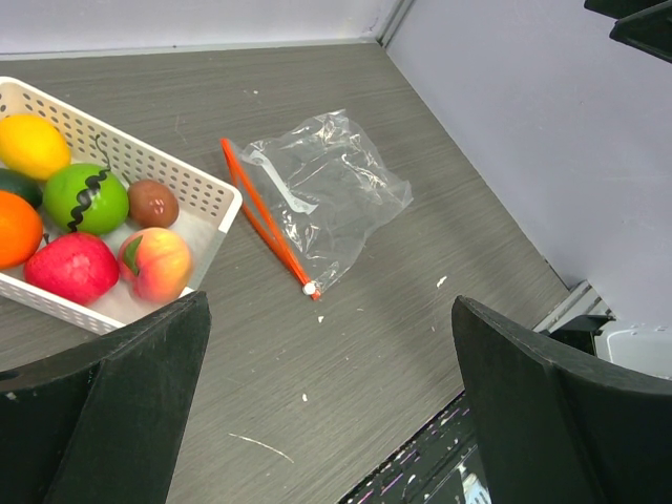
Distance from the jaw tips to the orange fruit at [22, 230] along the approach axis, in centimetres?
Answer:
17.9 cm
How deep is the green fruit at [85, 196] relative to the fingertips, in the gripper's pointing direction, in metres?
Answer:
0.229 m
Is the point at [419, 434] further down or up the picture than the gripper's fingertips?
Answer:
Down
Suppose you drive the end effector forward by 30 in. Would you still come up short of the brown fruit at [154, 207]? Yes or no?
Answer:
No
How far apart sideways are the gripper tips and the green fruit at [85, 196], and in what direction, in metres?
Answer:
Left by 0.257 m
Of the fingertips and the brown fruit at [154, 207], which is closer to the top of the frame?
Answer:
The brown fruit at [154, 207]
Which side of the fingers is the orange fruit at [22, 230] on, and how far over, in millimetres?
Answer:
Left by 296 mm
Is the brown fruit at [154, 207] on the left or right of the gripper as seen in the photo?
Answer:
Left
